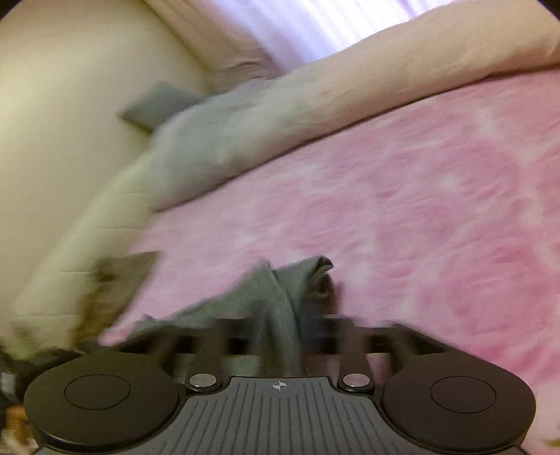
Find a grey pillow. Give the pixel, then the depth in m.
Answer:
(158, 105), 1.090 m

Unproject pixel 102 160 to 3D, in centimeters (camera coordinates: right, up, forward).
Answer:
(-84.6, 38.4, 102.7)

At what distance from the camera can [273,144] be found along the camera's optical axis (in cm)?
53.6

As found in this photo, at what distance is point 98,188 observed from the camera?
3.340 feet

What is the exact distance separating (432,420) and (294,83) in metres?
0.67

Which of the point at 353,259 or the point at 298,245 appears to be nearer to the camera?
the point at 353,259

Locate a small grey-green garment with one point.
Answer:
[252,298]

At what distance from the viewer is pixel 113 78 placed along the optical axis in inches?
39.95

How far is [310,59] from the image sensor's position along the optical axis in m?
1.20

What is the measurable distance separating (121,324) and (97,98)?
120.4cm

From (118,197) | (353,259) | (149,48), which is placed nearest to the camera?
(353,259)

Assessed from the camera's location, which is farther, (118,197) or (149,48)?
(149,48)

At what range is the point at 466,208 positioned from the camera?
0.17m

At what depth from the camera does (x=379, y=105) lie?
0.37 metres

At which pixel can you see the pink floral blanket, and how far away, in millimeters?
(420, 210), 209 millimeters

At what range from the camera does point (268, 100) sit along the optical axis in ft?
1.88

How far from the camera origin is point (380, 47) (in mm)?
352

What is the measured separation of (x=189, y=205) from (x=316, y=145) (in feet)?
1.59

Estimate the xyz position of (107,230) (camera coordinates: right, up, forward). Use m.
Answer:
(-0.676, 0.032, 0.895)

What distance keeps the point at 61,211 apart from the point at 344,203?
122.9 cm
